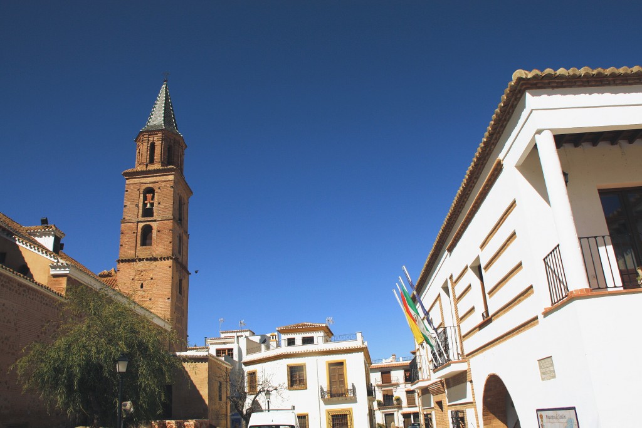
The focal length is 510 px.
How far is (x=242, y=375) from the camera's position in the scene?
35.8 metres

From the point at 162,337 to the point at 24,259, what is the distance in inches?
349

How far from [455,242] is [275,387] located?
22.3 meters

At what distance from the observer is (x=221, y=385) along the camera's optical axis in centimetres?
3008

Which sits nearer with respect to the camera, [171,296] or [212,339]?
[171,296]

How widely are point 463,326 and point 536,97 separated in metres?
7.19

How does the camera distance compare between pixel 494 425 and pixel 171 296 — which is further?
pixel 171 296

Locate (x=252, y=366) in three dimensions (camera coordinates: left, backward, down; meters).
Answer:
(4.70, -34.91, 10.43)

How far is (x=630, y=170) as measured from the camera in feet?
26.5

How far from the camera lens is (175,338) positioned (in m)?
20.1

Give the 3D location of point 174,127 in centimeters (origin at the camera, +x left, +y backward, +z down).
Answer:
(1128, -3928, -666)

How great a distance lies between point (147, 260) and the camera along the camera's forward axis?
34219 millimetres

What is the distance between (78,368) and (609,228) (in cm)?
1425

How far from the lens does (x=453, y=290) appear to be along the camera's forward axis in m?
13.9

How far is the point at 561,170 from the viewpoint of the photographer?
7.03 m

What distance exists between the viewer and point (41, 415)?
58.5 ft

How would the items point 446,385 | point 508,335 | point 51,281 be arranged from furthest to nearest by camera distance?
1. point 51,281
2. point 446,385
3. point 508,335

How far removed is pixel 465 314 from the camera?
1273 cm

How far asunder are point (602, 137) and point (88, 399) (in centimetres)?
1551

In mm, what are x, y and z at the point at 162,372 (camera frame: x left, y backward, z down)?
(5371, -17234, 5360)

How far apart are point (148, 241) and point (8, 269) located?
60.0 ft

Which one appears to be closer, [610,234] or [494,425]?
[610,234]

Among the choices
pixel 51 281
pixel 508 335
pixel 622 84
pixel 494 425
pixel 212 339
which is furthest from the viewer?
pixel 212 339
